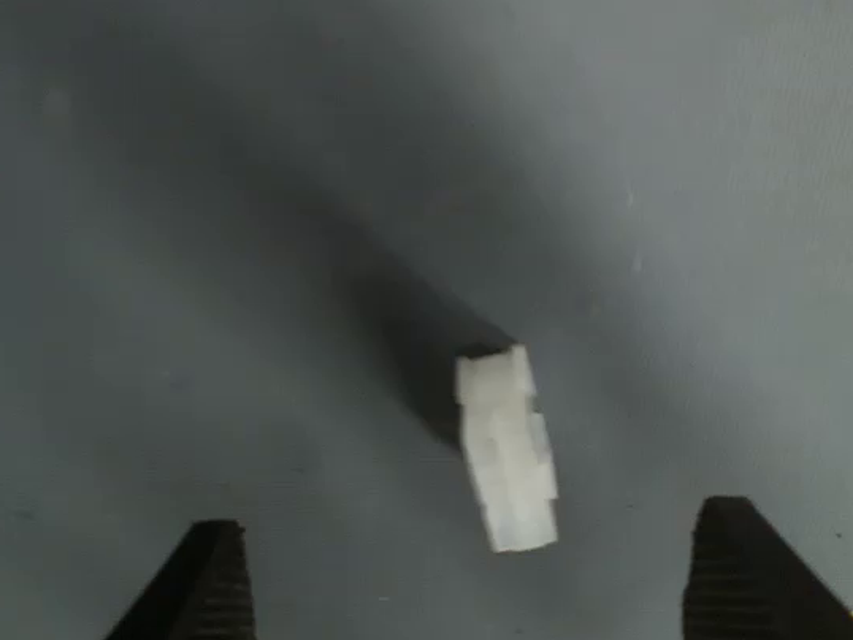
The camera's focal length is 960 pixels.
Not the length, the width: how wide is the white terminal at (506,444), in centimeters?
Around 1.3 centimeters, I'd say.
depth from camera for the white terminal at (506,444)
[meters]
It's about 0.153 meters away.
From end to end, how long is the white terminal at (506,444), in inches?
Probably 1.2 inches.
